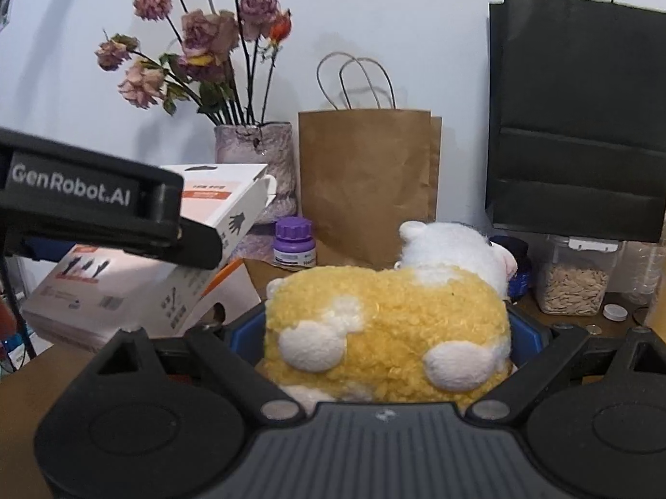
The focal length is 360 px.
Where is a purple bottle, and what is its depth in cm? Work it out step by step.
Position in the image: (293, 242)
Opposite edges: (273, 242), (314, 242)
Size in the image = 314 − 273 = 41 px
Physical size ≈ 6.0 cm
Distance = focal length × physical size / size in the image = 360 × 6.0 / 41 = 52.7 cm
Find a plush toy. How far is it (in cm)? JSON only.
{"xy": [422, 330], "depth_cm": 9.3}
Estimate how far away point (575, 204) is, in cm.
41.3
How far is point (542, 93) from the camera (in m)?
0.397
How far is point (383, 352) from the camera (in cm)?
9.1
